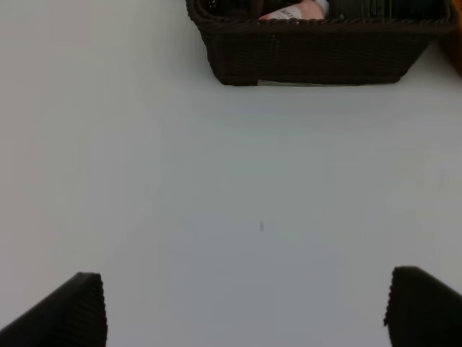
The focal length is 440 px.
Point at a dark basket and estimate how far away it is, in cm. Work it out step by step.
Pixel: (317, 53)
Edge pixels: (203, 42), (430, 42)
Size in the image = 430 - 203 = 227 px
Physical size ≈ 24.3 cm
Depth = focal length * physical size / size in the image = 440 * 24.3 / 227 = 47.1 cm
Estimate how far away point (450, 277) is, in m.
0.401
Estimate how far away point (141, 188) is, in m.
0.438
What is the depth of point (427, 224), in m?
0.432
